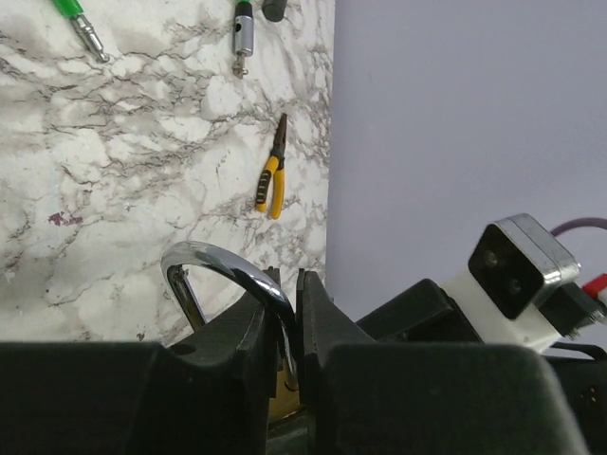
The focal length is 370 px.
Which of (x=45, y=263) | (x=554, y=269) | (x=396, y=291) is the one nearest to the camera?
(x=554, y=269)

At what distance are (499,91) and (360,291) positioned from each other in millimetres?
480

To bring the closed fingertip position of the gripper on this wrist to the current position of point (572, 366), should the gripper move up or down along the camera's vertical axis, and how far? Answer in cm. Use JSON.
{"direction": "down", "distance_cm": 6.2}

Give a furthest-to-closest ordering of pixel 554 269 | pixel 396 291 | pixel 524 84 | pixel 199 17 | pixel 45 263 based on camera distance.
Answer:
1. pixel 396 291
2. pixel 524 84
3. pixel 199 17
4. pixel 45 263
5. pixel 554 269

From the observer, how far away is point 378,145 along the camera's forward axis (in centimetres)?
77.3

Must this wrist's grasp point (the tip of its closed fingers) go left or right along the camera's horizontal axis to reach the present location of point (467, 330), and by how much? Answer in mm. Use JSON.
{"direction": "right", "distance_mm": 90}

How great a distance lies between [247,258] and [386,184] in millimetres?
389

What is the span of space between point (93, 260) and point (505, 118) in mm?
699

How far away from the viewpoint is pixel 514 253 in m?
0.180

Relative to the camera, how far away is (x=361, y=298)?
2.721 ft

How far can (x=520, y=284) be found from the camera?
18.2 centimetres

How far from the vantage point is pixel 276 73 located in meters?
0.543

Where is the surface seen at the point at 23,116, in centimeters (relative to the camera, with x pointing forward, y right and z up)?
(23.5, -18.1, 7.4)

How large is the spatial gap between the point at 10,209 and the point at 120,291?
111 mm

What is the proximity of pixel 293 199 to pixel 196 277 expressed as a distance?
0.883 feet

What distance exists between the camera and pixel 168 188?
14.15 inches

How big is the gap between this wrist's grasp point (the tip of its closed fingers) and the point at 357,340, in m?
0.073

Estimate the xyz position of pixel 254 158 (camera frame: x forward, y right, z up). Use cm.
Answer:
(50.7, -7.1, 10.0)

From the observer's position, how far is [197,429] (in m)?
0.052

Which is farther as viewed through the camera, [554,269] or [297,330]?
[554,269]

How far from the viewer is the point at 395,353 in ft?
0.109

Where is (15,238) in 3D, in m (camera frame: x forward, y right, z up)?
(0.237, -0.187, -0.004)

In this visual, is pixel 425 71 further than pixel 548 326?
Yes

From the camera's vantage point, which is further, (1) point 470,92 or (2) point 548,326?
(1) point 470,92

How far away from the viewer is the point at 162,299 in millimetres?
365

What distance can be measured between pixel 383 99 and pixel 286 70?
264 millimetres

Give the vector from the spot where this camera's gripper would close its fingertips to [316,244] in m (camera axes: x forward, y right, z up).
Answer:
(0.608, 0.026, -0.005)
